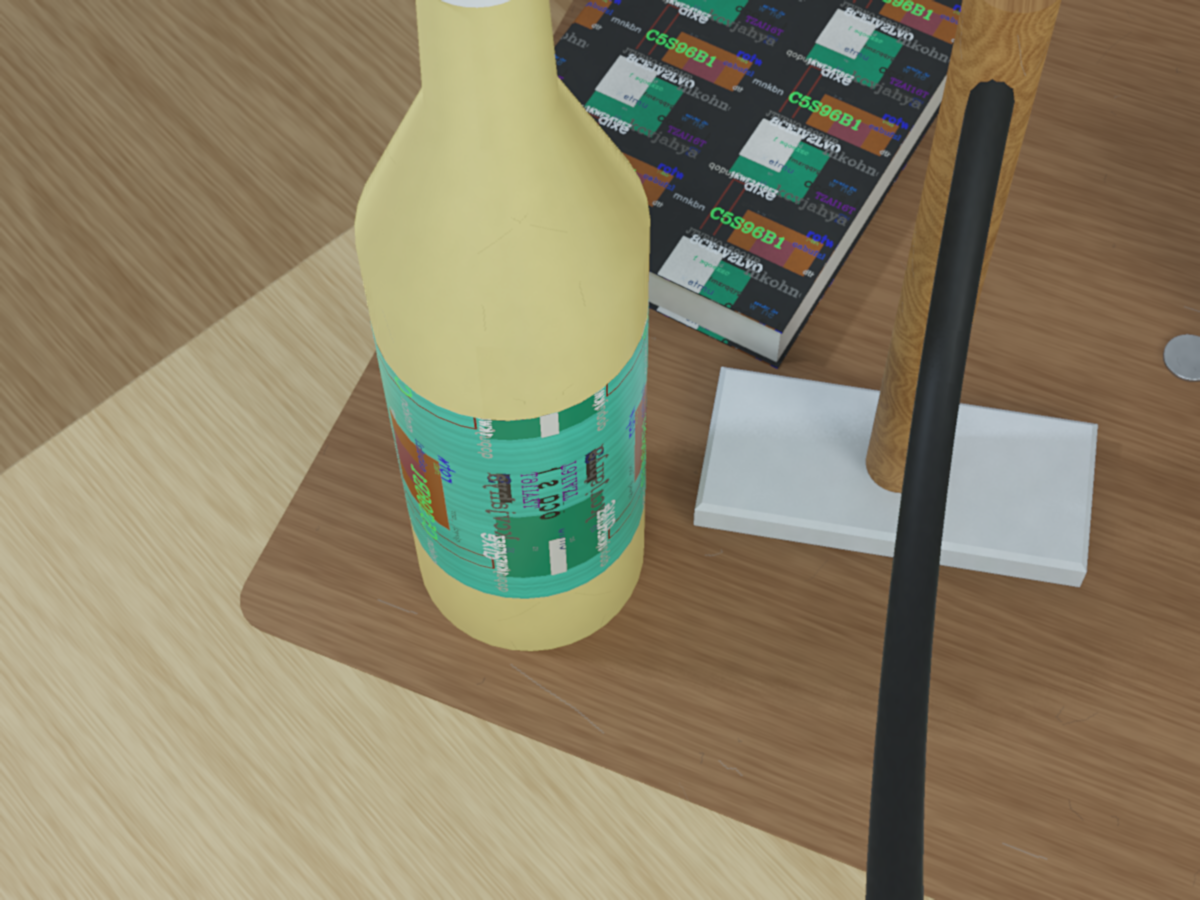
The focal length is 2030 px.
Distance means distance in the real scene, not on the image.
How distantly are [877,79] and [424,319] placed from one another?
0.31 meters

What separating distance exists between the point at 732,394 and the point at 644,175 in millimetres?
92

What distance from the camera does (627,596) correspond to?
67.1cm

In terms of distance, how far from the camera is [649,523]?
688 millimetres

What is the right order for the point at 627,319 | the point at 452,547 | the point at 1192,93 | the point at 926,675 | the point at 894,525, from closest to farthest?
the point at 926,675 < the point at 627,319 < the point at 452,547 < the point at 894,525 < the point at 1192,93

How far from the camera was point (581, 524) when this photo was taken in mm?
597

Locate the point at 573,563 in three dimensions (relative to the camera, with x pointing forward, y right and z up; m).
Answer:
(0.616, -0.008, -0.035)

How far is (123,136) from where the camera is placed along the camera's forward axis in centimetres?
168.7

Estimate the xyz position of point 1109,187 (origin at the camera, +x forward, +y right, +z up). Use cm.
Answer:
(75.5, 19.0, 9.8)

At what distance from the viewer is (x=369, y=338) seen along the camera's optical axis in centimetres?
72.6

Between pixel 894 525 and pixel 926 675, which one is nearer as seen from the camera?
pixel 926 675

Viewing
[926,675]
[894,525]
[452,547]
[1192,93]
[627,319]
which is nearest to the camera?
[926,675]

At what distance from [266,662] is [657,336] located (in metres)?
0.18

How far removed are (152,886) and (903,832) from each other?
0.962 feet

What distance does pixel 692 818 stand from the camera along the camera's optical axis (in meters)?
0.64

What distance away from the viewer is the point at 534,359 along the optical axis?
51.0cm

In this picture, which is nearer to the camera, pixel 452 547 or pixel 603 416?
pixel 603 416

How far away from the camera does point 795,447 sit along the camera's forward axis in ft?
2.25

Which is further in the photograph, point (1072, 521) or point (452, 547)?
point (1072, 521)

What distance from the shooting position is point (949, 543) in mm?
666

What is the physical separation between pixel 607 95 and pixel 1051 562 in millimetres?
237

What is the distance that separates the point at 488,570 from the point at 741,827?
0.377ft

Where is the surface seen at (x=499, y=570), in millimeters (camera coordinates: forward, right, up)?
(614, -30, -36)
